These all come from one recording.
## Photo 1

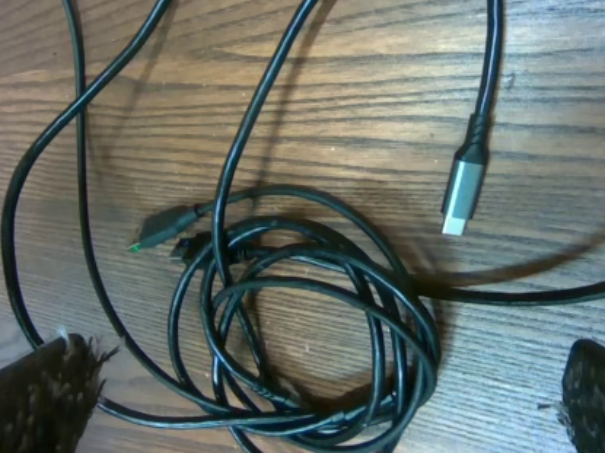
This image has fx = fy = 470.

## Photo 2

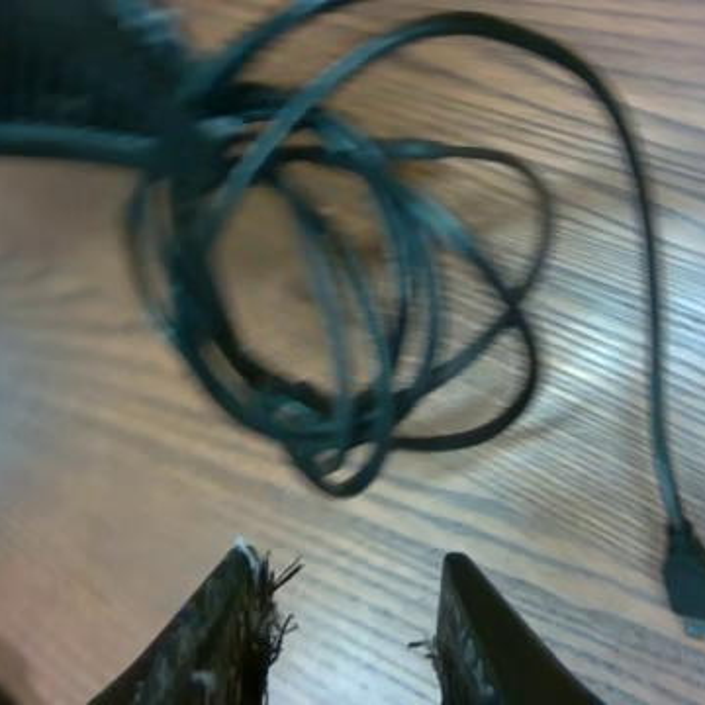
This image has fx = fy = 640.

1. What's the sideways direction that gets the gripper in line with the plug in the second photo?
right
